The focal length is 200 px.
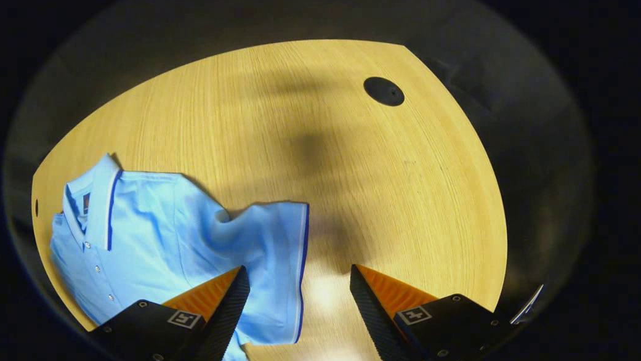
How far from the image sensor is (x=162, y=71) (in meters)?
0.186

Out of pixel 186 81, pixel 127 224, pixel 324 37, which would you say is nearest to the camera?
pixel 127 224

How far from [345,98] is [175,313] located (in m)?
0.265

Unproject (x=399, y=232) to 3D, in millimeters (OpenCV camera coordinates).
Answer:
(81, 58, 183)

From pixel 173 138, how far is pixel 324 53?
0.812 ft

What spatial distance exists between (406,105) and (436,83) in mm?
131

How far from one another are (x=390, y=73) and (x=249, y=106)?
21.6 cm

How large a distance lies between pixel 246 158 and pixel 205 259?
0.385 ft

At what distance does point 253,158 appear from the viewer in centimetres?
18.1

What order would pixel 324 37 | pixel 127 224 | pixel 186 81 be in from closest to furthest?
pixel 127 224 → pixel 186 81 → pixel 324 37

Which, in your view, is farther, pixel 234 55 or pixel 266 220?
pixel 234 55

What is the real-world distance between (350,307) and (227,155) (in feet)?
0.698

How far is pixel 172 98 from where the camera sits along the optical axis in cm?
18.2

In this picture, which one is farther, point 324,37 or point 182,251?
point 324,37

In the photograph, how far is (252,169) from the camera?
7.02 inches

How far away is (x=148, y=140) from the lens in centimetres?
16.4

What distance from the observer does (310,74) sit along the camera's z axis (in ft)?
0.727

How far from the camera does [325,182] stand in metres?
0.186

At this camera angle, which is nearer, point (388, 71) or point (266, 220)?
point (266, 220)

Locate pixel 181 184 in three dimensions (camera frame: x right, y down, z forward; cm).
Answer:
(-13.6, 0.4, 15.9)

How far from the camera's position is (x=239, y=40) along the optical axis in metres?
0.202

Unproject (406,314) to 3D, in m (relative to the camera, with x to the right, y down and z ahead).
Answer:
(0.044, 0.070, 0.067)

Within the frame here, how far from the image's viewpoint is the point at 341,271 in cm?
16.5
